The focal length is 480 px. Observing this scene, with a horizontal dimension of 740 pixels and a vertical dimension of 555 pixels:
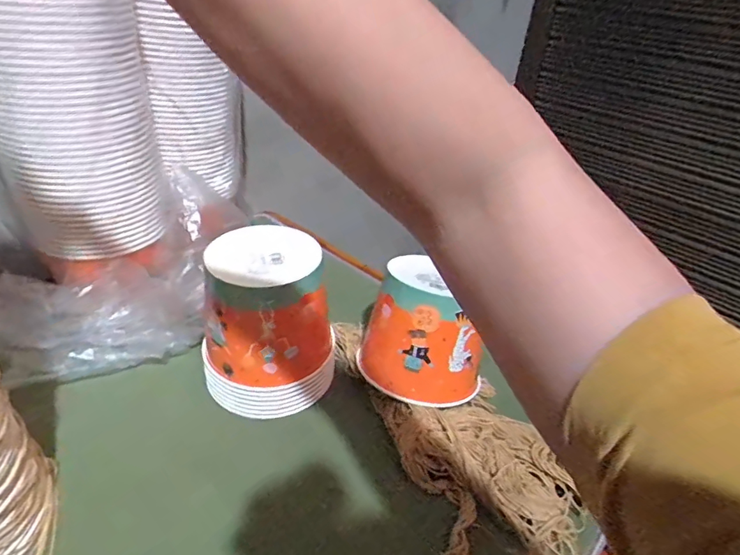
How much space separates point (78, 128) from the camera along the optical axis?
0.552 m

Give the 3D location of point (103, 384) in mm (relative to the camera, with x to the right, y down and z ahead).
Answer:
(-328, 132, 590)

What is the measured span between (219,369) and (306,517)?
0.623 feet

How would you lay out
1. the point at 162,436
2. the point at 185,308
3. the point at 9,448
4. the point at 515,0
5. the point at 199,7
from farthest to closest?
the point at 515,0 → the point at 185,308 → the point at 162,436 → the point at 9,448 → the point at 199,7

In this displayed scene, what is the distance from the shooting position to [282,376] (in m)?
0.540

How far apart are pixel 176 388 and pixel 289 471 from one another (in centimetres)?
18.8

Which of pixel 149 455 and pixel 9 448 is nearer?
pixel 9 448

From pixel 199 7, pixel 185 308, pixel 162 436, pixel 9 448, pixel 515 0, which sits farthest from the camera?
pixel 515 0

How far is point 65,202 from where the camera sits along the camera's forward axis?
56.5cm

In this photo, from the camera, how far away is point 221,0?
17.2cm

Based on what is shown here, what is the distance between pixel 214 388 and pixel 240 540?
183mm

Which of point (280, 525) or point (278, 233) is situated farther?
point (278, 233)

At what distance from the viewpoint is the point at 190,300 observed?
642 millimetres

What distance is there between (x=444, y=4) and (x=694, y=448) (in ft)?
4.368

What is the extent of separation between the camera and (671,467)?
0.149 m

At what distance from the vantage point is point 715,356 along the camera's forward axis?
0.154m

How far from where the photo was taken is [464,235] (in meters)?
0.193

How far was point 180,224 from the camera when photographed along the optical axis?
24.03 inches

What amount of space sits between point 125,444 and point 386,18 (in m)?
0.521

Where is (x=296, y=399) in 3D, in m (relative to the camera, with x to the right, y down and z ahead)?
(-0.087, 0.144, 0.569)

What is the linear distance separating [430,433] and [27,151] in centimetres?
54.8

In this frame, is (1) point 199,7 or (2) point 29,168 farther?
(2) point 29,168

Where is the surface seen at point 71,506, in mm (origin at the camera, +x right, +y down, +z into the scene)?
(-288, 221, 463)
